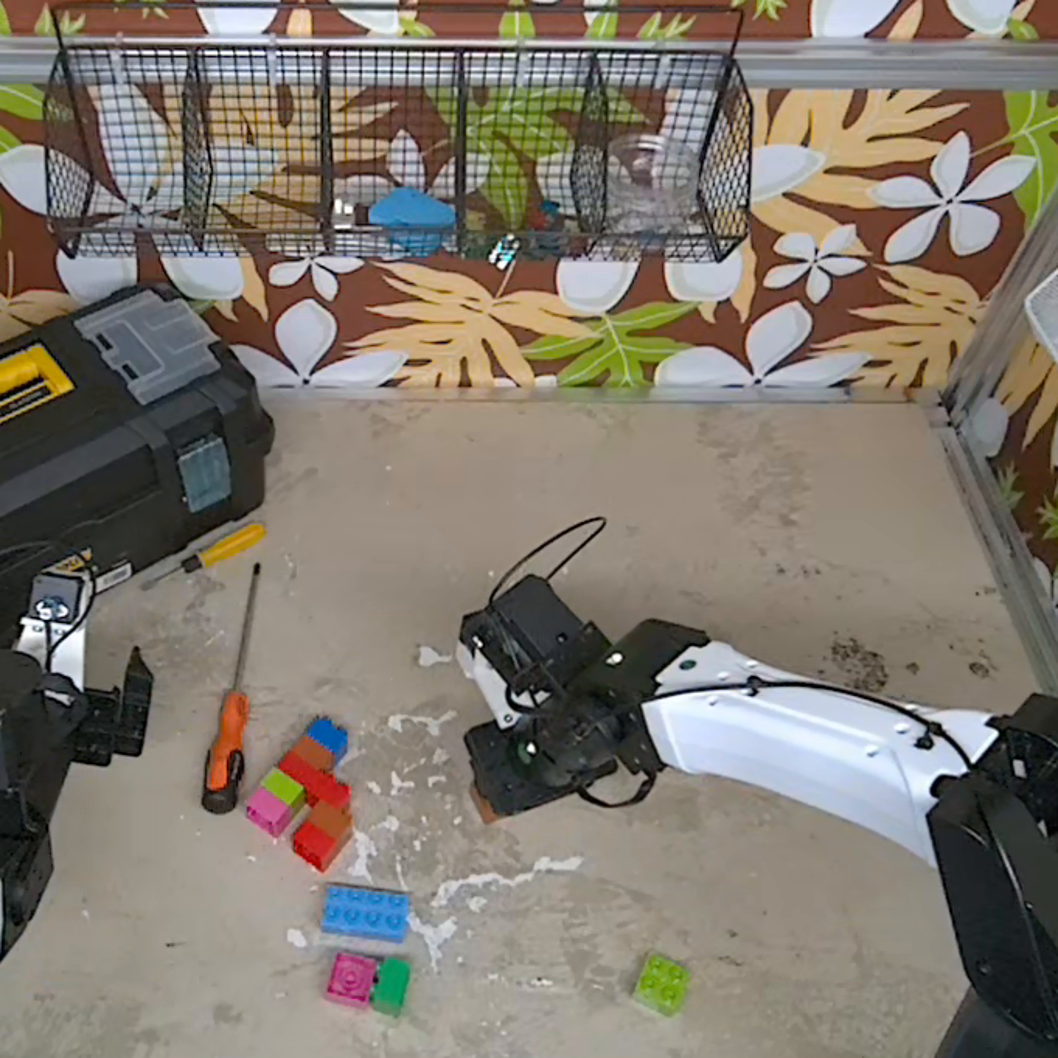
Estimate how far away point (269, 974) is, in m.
0.857
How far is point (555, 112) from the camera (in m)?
0.973
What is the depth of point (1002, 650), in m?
1.047
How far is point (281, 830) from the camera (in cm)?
91.5
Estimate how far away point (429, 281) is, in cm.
115.2
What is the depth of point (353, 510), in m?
1.141
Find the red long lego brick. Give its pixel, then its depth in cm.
(319, 783), 92.3 cm
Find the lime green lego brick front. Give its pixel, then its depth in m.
(664, 985), 0.837 m
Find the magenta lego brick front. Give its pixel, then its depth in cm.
(350, 981), 83.5 cm
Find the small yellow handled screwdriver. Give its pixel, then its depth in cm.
(218, 552), 109.0 cm
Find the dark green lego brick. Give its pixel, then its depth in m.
(395, 974), 0.840 m
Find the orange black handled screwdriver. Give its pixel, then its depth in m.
(224, 769), 0.928 m
